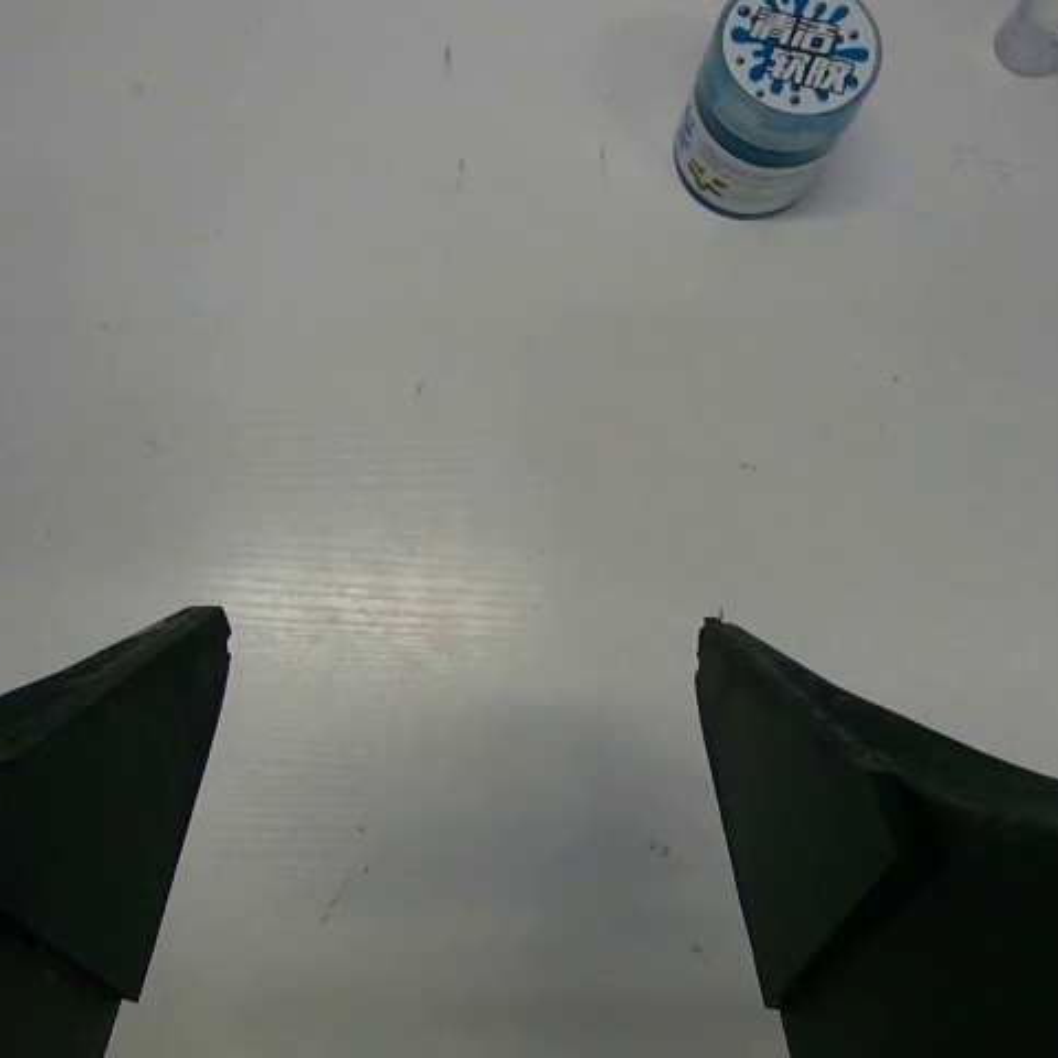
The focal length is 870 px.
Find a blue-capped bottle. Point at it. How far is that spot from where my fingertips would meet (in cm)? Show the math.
Where the fingertips would meet: pixel (456, 634), depth ≈ 14.9 cm
Blue-capped bottle: pixel (787, 76), depth ≈ 32.0 cm
Forward = object depth - fingertip depth = 32.0 - 14.9 = 17.1 cm
Right of the fingertips ≈ 11.6 cm
Down from the fingertips ≈ -18.8 cm
Straight-line distance = sqrt(forward^2 + right^2 + down^2) = sqrt(17.1^2 + 11.6^2 + (-18.8)^2) = 27.9 cm
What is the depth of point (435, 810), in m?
0.342
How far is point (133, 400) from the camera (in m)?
0.368
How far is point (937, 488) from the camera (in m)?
0.365
